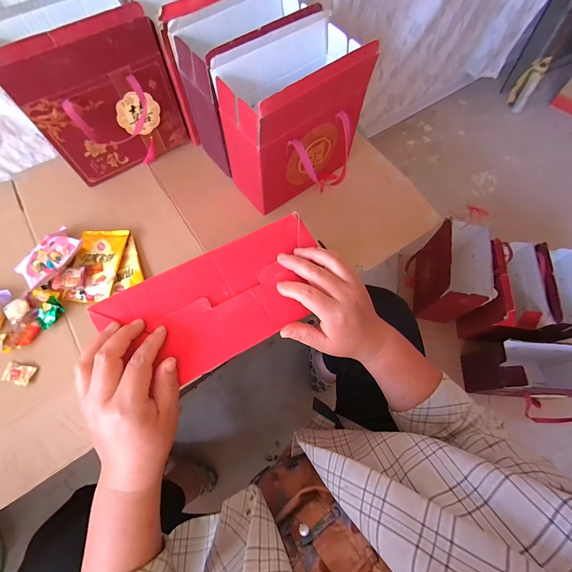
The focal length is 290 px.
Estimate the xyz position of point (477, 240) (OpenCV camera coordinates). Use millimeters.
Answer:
(580, -138, 876)

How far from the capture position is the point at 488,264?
838mm

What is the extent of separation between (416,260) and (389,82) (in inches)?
27.96

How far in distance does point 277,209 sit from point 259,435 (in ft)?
2.300

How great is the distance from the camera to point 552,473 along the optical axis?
0.899 ft

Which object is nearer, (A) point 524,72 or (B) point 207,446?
(B) point 207,446

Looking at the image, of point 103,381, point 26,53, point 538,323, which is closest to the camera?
point 103,381

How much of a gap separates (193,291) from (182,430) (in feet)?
2.477

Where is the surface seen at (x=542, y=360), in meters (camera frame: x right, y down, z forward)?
(0.770, 0.225, 0.867)

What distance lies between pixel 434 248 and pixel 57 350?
1034 mm

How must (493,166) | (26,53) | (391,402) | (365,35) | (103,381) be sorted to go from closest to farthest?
(103,381) < (391,402) < (26,53) < (365,35) < (493,166)

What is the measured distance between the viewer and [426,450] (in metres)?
0.292

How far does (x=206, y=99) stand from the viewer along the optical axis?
1.741 ft

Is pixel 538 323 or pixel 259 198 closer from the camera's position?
pixel 259 198

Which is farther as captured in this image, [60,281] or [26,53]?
[60,281]

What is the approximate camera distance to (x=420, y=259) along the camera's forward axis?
1.026m

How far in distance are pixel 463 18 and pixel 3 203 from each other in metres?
1.633

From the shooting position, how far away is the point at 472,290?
880 millimetres

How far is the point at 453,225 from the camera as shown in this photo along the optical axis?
889 millimetres

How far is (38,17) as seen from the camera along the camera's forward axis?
0.495m

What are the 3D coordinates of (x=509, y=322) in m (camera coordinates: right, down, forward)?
(0.614, 0.099, 0.793)

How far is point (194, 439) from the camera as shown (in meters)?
0.897

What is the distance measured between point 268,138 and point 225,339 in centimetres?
33.3
